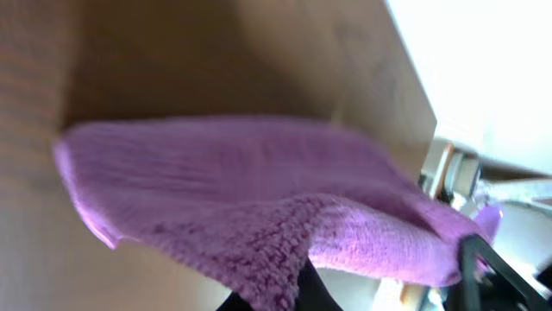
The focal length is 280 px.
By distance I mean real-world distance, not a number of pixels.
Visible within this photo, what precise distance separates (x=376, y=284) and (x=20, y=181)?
916 mm

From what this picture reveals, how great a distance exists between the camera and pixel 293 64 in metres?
0.308

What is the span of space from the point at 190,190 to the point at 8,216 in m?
0.103

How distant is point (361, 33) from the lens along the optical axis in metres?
0.399

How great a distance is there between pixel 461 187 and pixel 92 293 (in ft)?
4.466

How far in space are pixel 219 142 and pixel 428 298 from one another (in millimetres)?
1262

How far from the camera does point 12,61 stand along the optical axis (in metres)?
0.143

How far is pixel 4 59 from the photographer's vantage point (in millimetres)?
141

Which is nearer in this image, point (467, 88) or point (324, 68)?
point (324, 68)

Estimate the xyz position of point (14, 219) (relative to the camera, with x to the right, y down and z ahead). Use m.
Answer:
(-0.153, 0.037, 0.161)

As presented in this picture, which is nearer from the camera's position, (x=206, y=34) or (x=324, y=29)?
(x=206, y=34)

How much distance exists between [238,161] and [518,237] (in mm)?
2403

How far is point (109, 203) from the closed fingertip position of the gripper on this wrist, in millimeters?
131

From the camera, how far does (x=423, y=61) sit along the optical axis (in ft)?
2.001

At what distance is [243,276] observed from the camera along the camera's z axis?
0.067 meters

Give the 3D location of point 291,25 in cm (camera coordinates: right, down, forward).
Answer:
(1.4, -13.5, 28.9)

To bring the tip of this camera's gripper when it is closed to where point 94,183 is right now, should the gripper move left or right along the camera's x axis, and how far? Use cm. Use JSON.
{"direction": "left", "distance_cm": 11.5}

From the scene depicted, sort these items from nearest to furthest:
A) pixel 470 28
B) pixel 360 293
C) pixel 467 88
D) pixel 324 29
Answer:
pixel 324 29
pixel 470 28
pixel 467 88
pixel 360 293

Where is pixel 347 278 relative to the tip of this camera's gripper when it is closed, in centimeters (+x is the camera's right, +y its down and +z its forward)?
(15.8, 24.5, 54.0)

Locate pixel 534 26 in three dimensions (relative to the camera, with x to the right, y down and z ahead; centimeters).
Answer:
(40.2, -20.4, 43.6)

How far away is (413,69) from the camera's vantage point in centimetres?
60.5

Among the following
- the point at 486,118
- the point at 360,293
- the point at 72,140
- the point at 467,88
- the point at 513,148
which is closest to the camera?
the point at 72,140

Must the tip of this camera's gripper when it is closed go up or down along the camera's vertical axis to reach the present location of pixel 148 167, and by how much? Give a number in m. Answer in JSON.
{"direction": "up", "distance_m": 0.026}

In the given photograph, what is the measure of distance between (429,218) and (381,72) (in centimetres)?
33.6

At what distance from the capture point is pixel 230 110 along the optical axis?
259mm

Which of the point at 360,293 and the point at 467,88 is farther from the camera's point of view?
the point at 360,293

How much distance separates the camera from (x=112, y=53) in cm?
17.5
